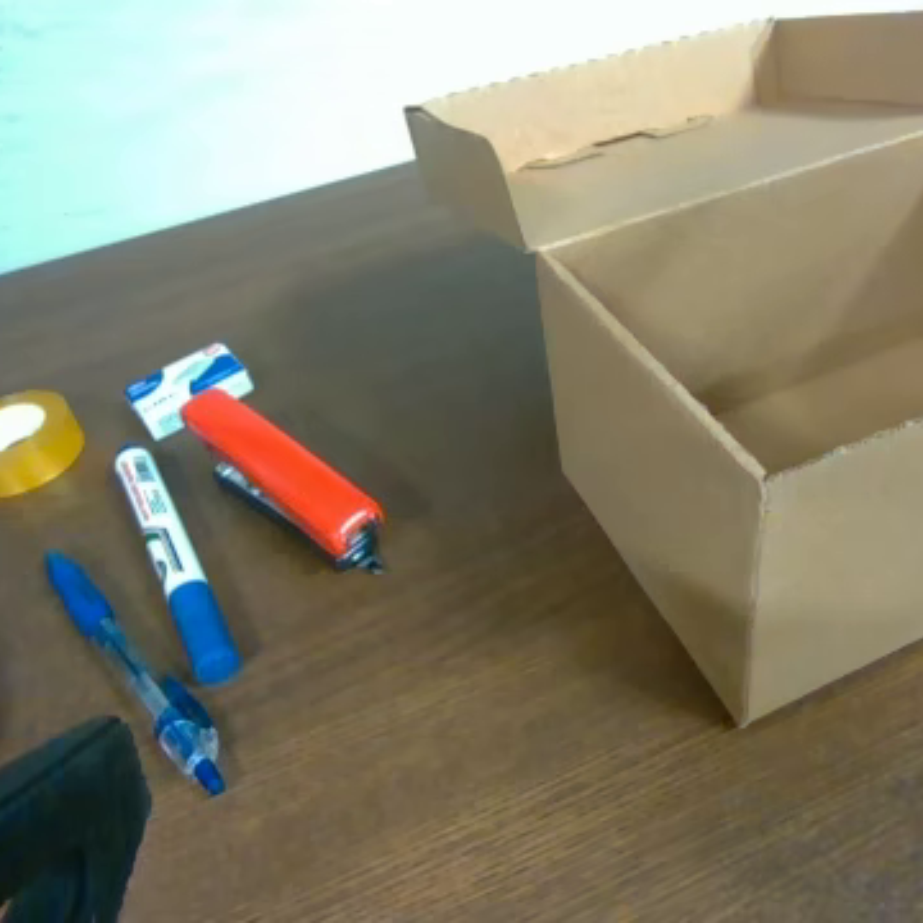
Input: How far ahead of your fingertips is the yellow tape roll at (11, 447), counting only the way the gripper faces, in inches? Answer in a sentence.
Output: In the pointing direction, the distance still to close between the jaws and the yellow tape roll at (11, 447) is 10.3 in.
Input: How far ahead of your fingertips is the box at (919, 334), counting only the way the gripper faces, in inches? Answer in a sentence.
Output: In the pointing direction, the distance still to close between the jaws and the box at (919, 334) is 11.8 in.
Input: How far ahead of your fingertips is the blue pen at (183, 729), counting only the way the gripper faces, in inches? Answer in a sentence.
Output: In the pointing direction, the distance still to close between the jaws and the blue pen at (183, 729) is 5.0 in.
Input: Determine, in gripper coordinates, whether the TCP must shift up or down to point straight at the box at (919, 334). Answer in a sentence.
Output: In the gripper's own frame, pointing straight at the box at (919, 334) requires the gripper to move down.
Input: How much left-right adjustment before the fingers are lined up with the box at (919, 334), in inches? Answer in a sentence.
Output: The side offset from the fingertips to the box at (919, 334) works out to 6.5 in right.
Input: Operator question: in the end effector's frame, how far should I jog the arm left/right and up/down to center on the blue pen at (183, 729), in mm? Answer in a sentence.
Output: To line the gripper up with the blue pen at (183, 729) in its own frame, it should move 117 mm left and 118 mm down.
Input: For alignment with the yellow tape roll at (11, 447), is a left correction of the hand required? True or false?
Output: True
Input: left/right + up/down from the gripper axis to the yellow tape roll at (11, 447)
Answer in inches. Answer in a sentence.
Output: Aligning the claw with the yellow tape roll at (11, 447) in the gripper's own frame takes 9.5 in left and 3.2 in down.
